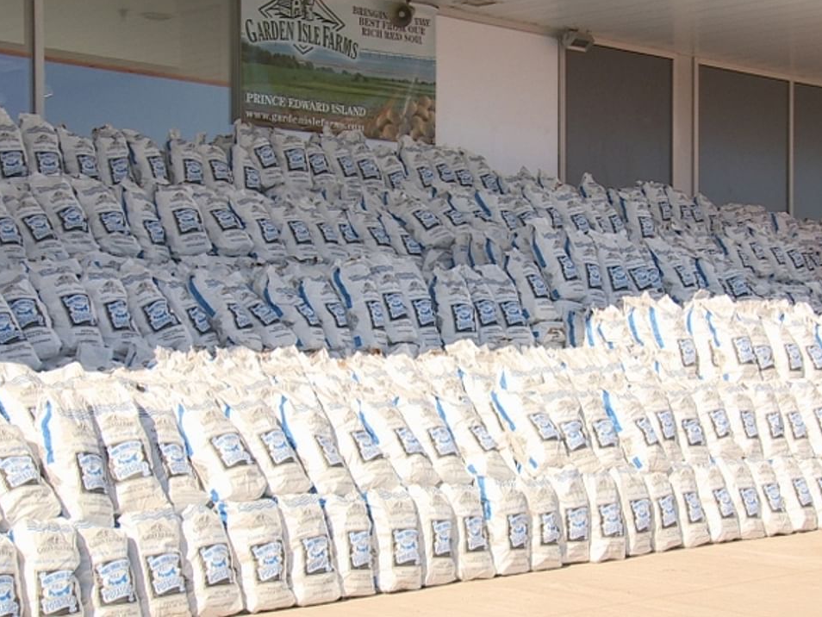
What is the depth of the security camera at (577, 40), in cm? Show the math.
Edge pixels: (560, 37), (593, 43)
True span ≈ 33.9 cm
Span in pixels = √((593 − 560)² + (43 − 37)²) = 34 px
Focal length ≈ 1380 px
Depth = focal length × true span ÷ span in pixels = 1380 × 33.9 ÷ 34 = 1375.9 cm
